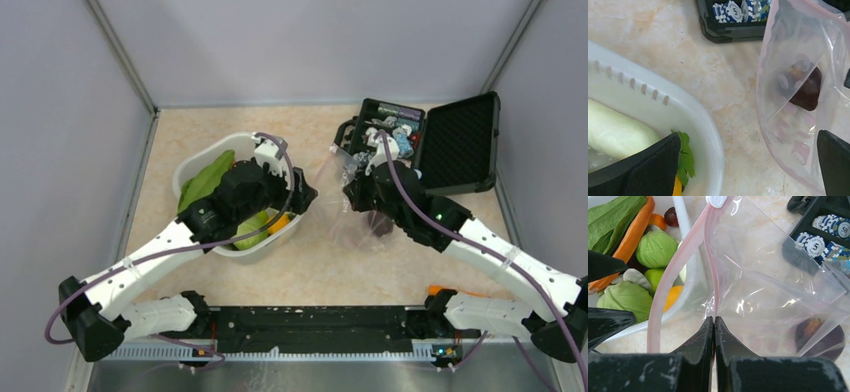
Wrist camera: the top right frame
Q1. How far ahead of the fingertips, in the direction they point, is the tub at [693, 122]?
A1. About 0.061 meters

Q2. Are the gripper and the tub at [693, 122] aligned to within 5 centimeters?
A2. No

